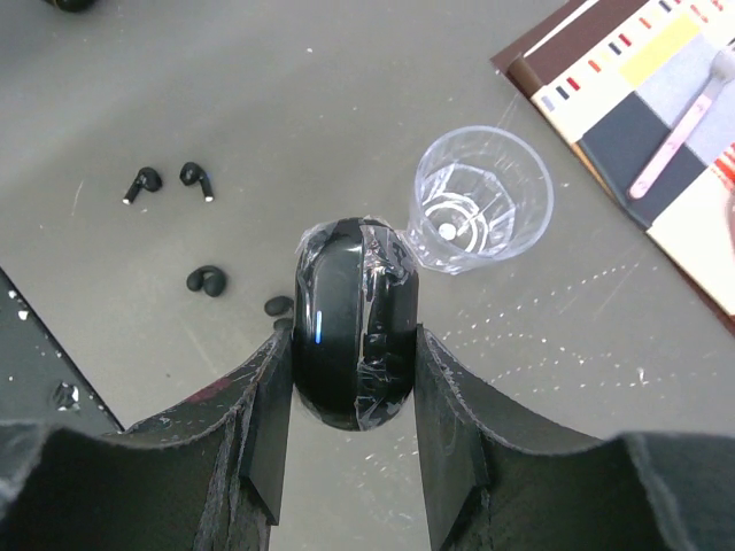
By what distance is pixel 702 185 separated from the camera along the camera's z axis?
1.236 feet

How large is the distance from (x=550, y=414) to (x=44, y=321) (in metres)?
0.371

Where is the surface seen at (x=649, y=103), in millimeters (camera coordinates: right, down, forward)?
(245, -153, 387)

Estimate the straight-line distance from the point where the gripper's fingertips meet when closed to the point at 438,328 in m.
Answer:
0.197

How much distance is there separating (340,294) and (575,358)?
27.6 centimetres

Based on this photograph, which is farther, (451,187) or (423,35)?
(423,35)

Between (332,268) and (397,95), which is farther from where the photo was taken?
(397,95)

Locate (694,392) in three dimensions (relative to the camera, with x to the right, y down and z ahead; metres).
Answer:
(0.254, 0.088, 0.346)

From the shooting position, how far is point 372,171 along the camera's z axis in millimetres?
355

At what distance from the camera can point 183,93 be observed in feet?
1.156

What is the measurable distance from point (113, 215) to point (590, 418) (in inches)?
15.24

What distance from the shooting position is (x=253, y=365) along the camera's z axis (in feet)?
0.371

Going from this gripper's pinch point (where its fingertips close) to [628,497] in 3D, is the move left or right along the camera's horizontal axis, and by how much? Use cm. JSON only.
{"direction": "right", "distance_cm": 2.3}

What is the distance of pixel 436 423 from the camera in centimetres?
7.7

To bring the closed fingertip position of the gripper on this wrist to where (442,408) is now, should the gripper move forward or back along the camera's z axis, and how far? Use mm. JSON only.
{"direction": "back", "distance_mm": 58}

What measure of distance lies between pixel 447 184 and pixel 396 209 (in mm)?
44

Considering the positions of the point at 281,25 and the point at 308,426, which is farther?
the point at 281,25

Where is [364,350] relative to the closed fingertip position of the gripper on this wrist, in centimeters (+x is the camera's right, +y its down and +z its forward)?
(0.3, -0.1, -2.8)

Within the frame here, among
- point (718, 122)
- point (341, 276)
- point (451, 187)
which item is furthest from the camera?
point (718, 122)

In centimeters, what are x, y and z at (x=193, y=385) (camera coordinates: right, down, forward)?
(-12.2, 7.4, 31.4)

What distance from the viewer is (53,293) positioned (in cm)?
31.7

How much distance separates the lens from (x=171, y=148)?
343 millimetres

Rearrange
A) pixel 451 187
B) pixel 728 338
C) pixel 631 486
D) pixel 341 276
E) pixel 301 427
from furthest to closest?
1. pixel 728 338
2. pixel 451 187
3. pixel 341 276
4. pixel 301 427
5. pixel 631 486

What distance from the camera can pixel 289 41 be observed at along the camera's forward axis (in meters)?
0.369

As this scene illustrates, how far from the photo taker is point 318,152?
353mm

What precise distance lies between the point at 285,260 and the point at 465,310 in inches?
5.55

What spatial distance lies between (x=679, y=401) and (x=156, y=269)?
0.407m
